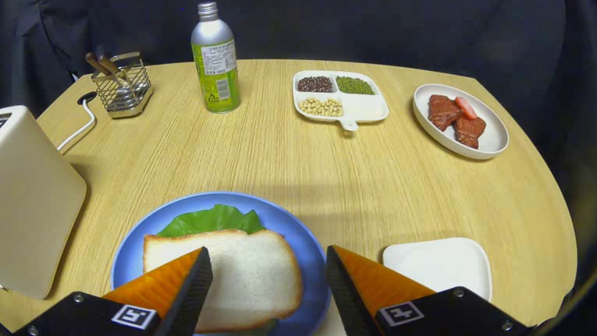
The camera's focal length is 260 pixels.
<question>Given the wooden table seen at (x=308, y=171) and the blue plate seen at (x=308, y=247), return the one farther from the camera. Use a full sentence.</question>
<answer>Comparing the blue plate seen at (x=308, y=247) and the wooden table seen at (x=308, y=171), the more distant object is the wooden table.</answer>
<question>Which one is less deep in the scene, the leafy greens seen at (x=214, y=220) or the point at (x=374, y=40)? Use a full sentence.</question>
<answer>When the leafy greens seen at (x=214, y=220) and the point at (x=374, y=40) are compared by distance to the camera, the closer is the leafy greens seen at (x=214, y=220).</answer>
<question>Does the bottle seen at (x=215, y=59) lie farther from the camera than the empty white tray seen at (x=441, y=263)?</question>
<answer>yep</answer>
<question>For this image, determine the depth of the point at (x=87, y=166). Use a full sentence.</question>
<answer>The camera sees the point at (x=87, y=166) at a depth of 29.1 cm.</answer>
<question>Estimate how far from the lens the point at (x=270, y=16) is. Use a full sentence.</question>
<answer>The depth of the point at (x=270, y=16) is 51.2 cm.</answer>
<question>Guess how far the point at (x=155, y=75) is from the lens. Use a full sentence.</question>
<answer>The distance from the camera to the point at (x=155, y=75) is 49.7 cm.</answer>
